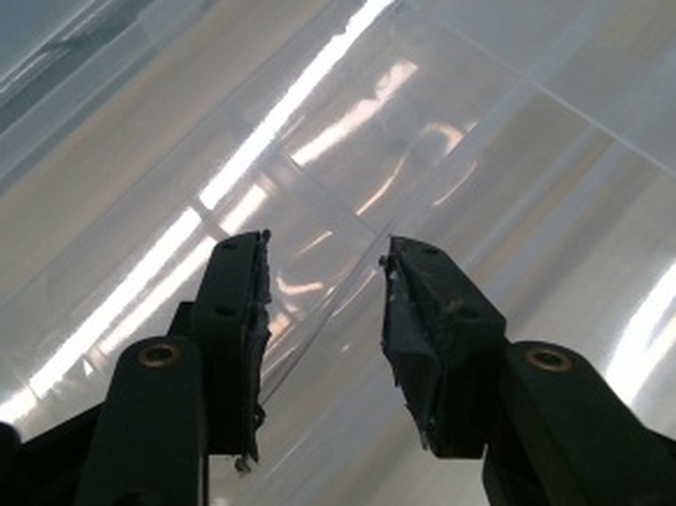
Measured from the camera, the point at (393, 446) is 242 mm away.
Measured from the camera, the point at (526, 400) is 68 mm away.
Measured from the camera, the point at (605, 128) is 291 mm away.
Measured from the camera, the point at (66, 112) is 299 mm away.
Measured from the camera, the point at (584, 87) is 298 mm away.
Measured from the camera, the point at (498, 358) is 77 mm away.
